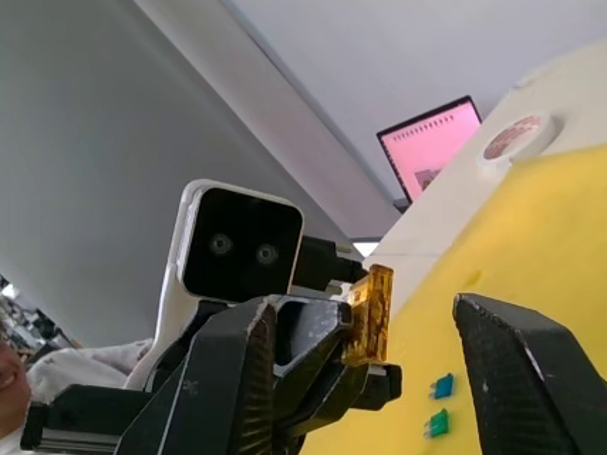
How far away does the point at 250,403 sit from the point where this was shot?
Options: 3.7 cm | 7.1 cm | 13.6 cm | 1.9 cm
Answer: 7.1 cm
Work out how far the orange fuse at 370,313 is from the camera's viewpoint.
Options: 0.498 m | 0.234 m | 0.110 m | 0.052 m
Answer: 0.110 m
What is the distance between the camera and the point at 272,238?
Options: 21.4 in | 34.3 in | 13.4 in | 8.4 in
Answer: 8.4 in
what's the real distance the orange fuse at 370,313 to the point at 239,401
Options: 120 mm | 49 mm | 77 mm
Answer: 49 mm
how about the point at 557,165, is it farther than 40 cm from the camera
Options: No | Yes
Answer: Yes
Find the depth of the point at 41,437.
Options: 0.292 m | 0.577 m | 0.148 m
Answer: 0.148 m
